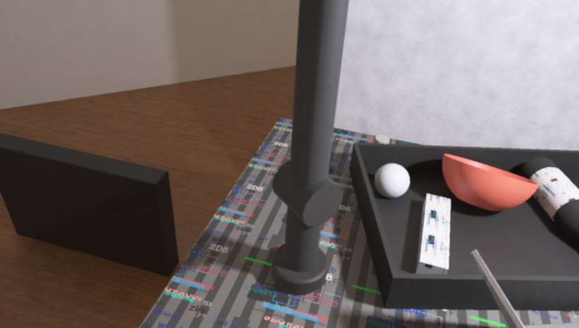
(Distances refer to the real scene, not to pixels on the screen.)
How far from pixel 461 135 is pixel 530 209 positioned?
22.45 inches

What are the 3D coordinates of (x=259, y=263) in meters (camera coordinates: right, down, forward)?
(-0.054, 0.178, 0.775)

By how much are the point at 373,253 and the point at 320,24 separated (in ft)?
1.500

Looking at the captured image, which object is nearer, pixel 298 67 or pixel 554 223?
pixel 298 67

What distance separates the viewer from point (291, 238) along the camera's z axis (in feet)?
2.248

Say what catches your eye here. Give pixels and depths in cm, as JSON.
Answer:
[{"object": "box", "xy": [434, 236], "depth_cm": 80.3}, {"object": "ball", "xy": [392, 180], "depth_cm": 90.5}, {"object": "bowl", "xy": [485, 184], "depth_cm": 83.2}]

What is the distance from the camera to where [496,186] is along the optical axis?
82.6 centimetres

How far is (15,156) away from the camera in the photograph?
1.694m

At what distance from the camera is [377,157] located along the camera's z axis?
1012 mm

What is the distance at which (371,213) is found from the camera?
81.5 centimetres

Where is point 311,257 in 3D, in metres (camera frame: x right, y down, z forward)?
(0.035, 0.153, 0.706)

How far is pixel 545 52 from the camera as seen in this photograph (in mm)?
1272

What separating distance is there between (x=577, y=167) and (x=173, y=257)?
4.858 feet

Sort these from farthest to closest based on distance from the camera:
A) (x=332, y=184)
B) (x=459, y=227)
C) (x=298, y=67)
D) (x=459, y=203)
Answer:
(x=459, y=203) → (x=459, y=227) → (x=332, y=184) → (x=298, y=67)

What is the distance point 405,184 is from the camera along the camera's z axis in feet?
2.996

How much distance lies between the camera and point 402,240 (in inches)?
33.11

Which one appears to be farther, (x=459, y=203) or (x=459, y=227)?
(x=459, y=203)

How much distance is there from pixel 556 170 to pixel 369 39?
2.272 feet
